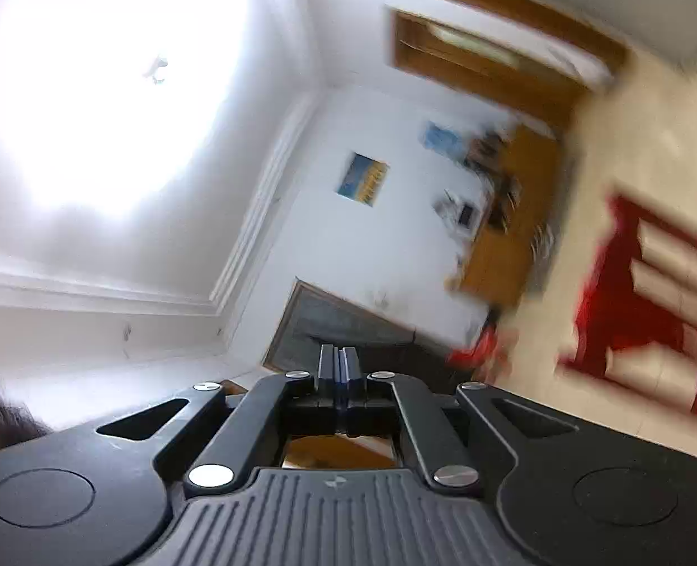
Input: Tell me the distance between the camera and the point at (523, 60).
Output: Approx. 3.05 m
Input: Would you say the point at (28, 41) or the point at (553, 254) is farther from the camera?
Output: The point at (553, 254)
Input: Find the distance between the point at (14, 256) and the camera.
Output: Approx. 1.70 m
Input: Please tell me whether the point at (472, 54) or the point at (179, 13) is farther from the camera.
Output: The point at (472, 54)
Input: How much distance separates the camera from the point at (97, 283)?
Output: Approx. 2.47 m
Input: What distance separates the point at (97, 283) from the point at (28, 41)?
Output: Approx. 1.69 m
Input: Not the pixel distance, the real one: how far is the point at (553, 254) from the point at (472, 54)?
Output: Approx. 1.98 m
